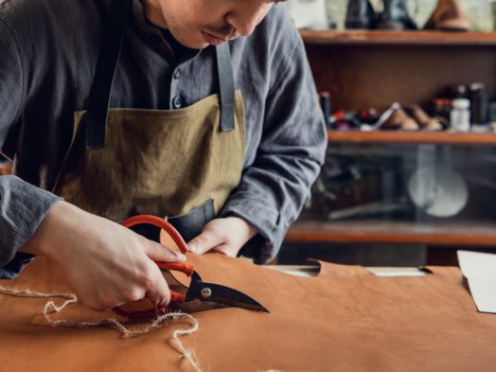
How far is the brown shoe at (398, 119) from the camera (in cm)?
260.9
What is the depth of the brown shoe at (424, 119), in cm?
262.9
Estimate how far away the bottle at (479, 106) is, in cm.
267.4
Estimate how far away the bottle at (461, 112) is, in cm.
260.8
